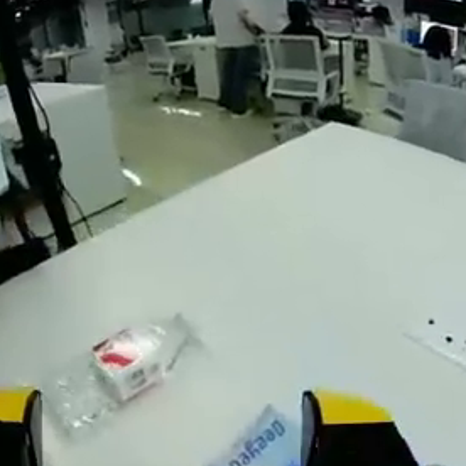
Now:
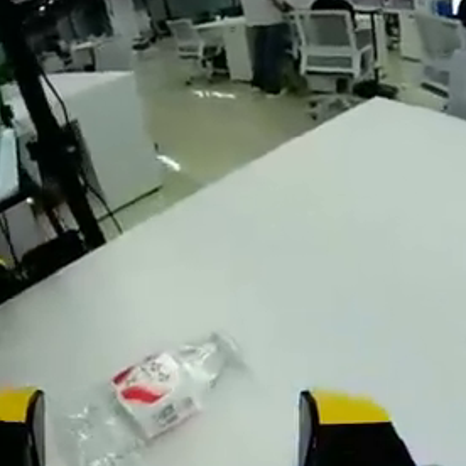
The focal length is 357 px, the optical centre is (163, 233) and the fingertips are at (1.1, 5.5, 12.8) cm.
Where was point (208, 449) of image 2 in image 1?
[173, 410]
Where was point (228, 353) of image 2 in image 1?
[189, 332]
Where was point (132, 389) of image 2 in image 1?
[108, 354]
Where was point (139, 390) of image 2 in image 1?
[114, 356]
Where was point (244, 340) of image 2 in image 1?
[203, 321]
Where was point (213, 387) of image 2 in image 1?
[176, 359]
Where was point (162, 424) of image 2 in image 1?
[134, 386]
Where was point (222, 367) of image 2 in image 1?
[183, 343]
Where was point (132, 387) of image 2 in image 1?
[108, 353]
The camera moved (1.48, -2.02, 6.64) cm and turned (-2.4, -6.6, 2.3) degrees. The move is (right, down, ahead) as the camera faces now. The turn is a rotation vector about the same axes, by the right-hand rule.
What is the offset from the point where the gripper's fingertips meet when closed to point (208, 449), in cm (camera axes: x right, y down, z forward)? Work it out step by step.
Same point in image 1: (173, 410)
Lens distortion: too large to triangulate
Depth by eye ≈ 24.6 cm
Right of the camera ≈ 3.6 cm
Down from the camera ≈ 17.3 cm
From the fingertips = (right, down, depth) - fingertips = (3.6, 17.3, 24.6) - (1.1, 5.5, 12.8) = (2.5, 11.8, 11.8) cm
Would the fingertips close on that exact spot? no
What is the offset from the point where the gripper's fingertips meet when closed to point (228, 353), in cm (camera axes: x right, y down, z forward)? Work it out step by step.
Same point in image 1: (189, 332)
Lens distortion: too large to triangulate
Depth by eye ≈ 28.5 cm
Right of the camera ≈ 5.5 cm
Down from the camera ≈ 10.1 cm
From the fingertips = (right, down, depth) - fingertips = (5.5, 10.1, 28.5) - (1.1, 5.5, 12.8) = (4.4, 4.6, 15.7) cm
Would the fingertips close on that exact spot? no
